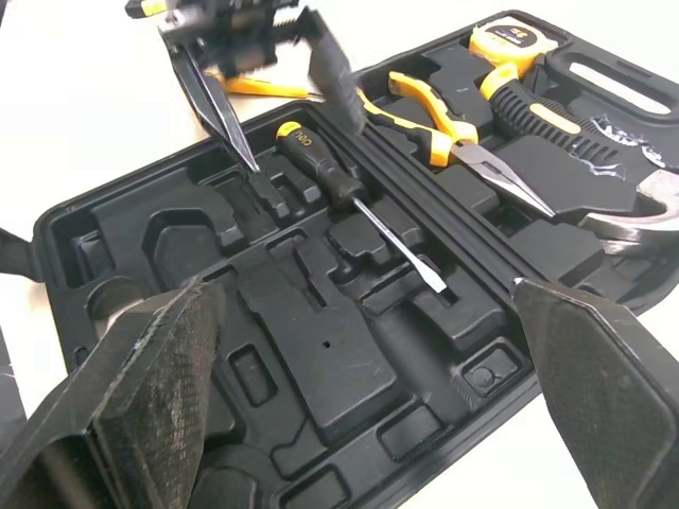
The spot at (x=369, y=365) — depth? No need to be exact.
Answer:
7 in.
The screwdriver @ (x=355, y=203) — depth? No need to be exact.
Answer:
9 in.
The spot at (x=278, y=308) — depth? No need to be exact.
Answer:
8 in.
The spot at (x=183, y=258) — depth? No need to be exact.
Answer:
9 in.
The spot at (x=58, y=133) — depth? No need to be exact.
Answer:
12 in.
